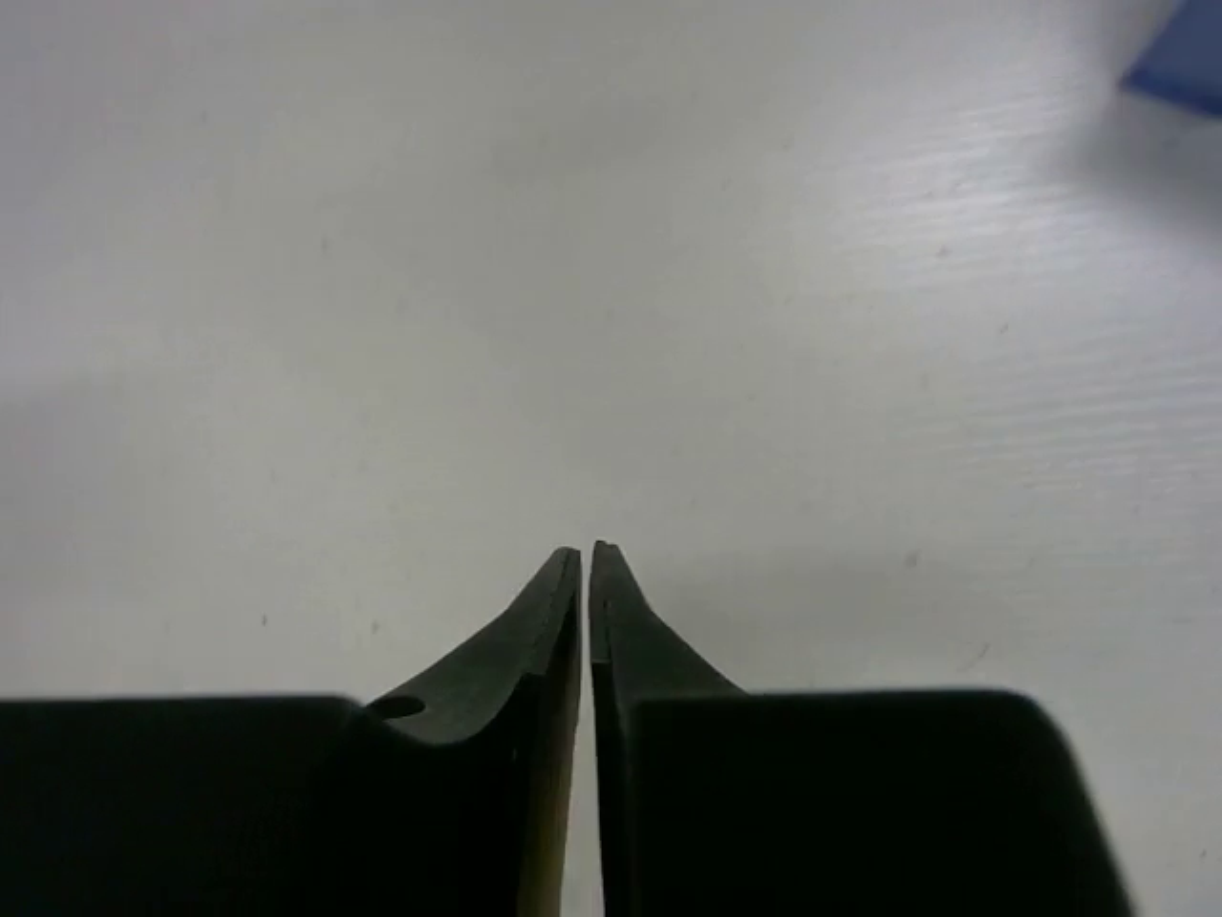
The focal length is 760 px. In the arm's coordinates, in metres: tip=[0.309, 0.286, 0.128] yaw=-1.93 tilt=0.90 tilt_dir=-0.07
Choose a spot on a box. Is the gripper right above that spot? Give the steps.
Box: at (1186, 56)
Going straight down, the gripper lands at: (708, 516)
Error right in the picture ≈ 0.121 m
Error up in the picture ≈ 0.111 m
Picture right, in the arm's axes = (cos(yaw), sin(yaw)) = (cos(-1.93), sin(-1.93)) = (-0.352, -0.936)
Picture up, in the arm's axes = (-sin(yaw), cos(yaw)) = (0.936, -0.352)
Move = error right · picture right + error up · picture up = 0.121 · (-0.352, -0.936) + 0.111 · (0.936, -0.352) = (0.061, -0.152) m
Goal = tip + move = (0.309, 0.286) + (0.061, -0.152) = (0.370, 0.134) m
Length of the move = √(0.061² + (-0.152)²) = 0.164 m
Lined up (within 0.02 m)? 0.164 ≥ 0.02, so no
